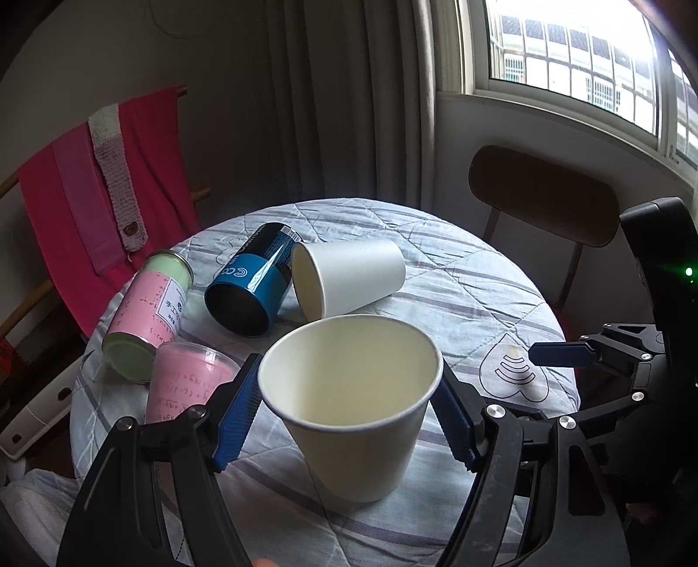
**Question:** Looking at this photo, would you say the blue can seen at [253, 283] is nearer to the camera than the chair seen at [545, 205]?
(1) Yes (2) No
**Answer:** (1) Yes

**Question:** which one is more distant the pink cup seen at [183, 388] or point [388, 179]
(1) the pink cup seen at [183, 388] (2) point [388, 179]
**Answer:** (2) point [388, 179]

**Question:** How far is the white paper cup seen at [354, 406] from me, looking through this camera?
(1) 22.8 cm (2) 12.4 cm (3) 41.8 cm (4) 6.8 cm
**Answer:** (2) 12.4 cm

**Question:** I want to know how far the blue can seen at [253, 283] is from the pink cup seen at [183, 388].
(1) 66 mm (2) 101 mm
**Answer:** (2) 101 mm

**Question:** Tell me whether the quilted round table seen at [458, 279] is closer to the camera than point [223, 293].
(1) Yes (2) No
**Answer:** (2) No

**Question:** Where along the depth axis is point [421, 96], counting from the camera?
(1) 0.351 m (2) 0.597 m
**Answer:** (2) 0.597 m

